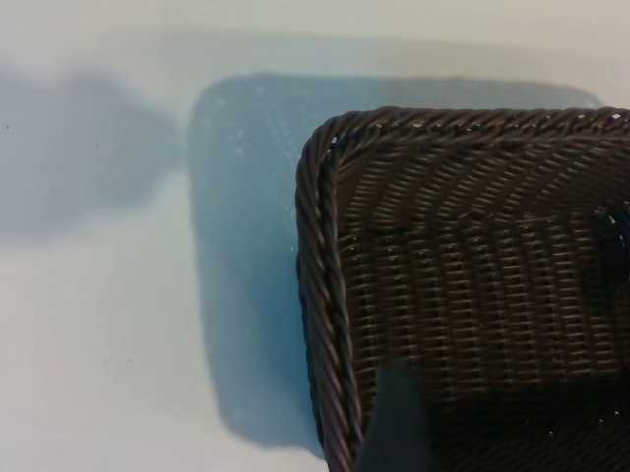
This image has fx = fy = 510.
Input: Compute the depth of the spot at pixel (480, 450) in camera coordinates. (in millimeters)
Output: 291 mm
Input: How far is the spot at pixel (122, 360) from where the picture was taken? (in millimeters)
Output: 265 mm
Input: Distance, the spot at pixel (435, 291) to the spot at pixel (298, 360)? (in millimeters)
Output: 90 mm
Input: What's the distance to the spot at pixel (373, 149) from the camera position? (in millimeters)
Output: 238 mm
